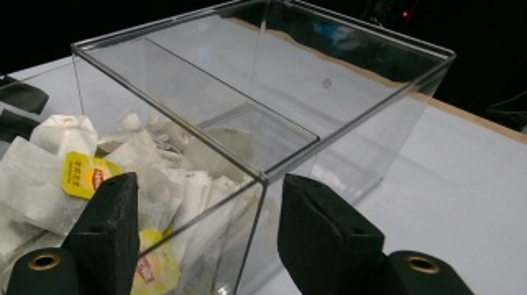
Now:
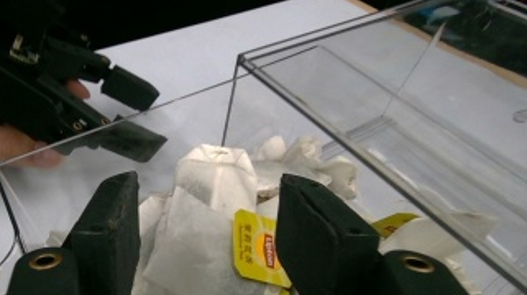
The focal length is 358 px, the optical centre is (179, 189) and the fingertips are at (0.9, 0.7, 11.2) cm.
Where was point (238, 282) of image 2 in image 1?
[66, 199]
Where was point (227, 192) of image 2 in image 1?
[71, 146]
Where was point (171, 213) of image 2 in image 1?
[9, 153]
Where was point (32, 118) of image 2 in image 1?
out of view
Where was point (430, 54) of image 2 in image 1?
[265, 44]
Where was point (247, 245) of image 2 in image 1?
[75, 174]
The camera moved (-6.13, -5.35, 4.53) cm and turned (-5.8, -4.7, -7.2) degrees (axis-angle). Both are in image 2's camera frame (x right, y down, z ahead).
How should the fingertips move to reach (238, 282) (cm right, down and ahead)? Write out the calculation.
Same point in image 1: (66, 199)
Lens distortion: small
Without the rotation = (66, 199) rotated by (5.8, 4.7, 7.2) degrees = (99, 151)
Disparity in x = 99 - 238 = -139 px
Pixels from centre = 99 - 179 = -80 px
Depth = (focal length * move right - pixels from centre * move ahead) / disparity = (358 * (-6.13) - (-80) * 4.53) / (-139) = (-2194.54 - (-362.4)) / (-139) = -1832.14 / (-139) = 13.2 cm
Right of the camera = (x - centre x) * depth / focal length = (238 - 179) * 13.2 / 358 = 2.2 cm
Down from the camera = (y - centre y) * depth / focal length = (282 - 189) * 13.2 / 358 = 3.4 cm
From the fingertips = (right, down, depth) - fingertips = (2.2, 3.4, 13.2) - (0.9, 0.7, 11.2) = (1.3, 2.7, 2.0) cm
Between the fingers? no
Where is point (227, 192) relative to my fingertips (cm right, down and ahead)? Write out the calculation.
Same point in image 1: (71, 146)
Lens distortion: small
Without the rotation = (71, 146) rotated by (5.8, 4.7, 7.2) degrees = (109, 99)
Disparity in x = 109 - 227 = -118 px
Pixels from centre = 109 - 179 = -70 px
Depth = (focal length * move right - pixels from centre * move ahead) / disparity = (358 * (-6.13) - (-70) * 4.53) / (-118) = (-2194.54 - (-317.1)) / (-118) = -1877.44 / (-118) = 15.9 cm
Right of the camera = (x - centre x) * depth / focal length = (227 - 179) * 15.9 / 358 = 2.1 cm
Down from the camera = (y - centre y) * depth / focal length = (192 - 189) * 15.9 / 358 = 0.1 cm
From the fingertips = (right, down, depth) - fingertips = (2.1, 0.1, 15.9) - (0.9, 0.7, 11.2) = (1.2, -0.6, 4.7) cm
Between the fingers? no
